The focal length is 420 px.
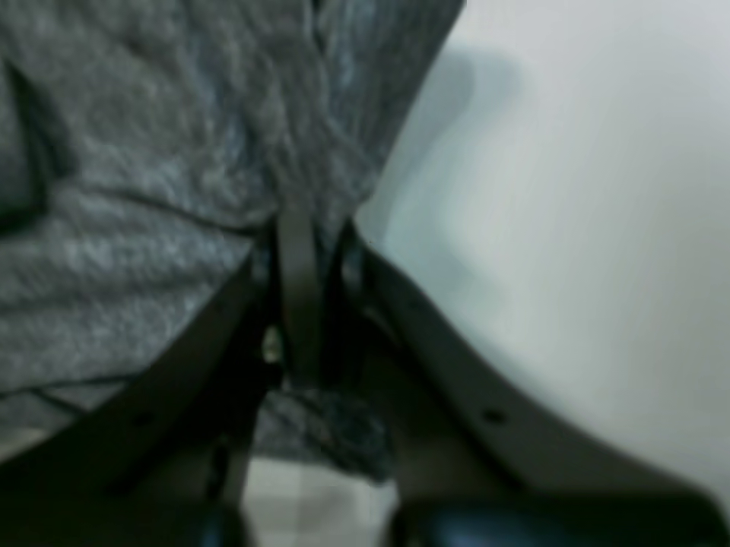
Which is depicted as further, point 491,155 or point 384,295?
point 491,155

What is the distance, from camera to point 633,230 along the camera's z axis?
131 mm

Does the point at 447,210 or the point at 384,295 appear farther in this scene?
the point at 447,210

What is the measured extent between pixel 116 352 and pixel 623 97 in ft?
0.551

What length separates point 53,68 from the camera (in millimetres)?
119

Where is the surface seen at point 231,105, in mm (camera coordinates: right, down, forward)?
(-38, -48, 115)

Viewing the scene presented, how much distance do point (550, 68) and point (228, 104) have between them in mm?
92

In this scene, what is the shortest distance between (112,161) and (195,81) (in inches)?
1.41

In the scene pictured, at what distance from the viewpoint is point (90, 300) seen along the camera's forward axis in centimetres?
12.3

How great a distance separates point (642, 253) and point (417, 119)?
0.254 feet

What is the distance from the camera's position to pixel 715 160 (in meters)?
0.128

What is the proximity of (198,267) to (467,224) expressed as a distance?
8.2 centimetres

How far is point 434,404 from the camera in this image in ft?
0.214

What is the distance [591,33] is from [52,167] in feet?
0.542

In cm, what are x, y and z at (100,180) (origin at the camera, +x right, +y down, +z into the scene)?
(-8.2, -2.9, 12.1)

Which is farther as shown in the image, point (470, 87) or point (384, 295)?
point (470, 87)

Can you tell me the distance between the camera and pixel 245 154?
0.115 metres

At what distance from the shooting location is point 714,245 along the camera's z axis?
0.131 m

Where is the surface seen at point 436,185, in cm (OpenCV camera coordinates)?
(2.1, -2.7, 12.9)

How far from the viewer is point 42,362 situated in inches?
4.90

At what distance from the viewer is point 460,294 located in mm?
134
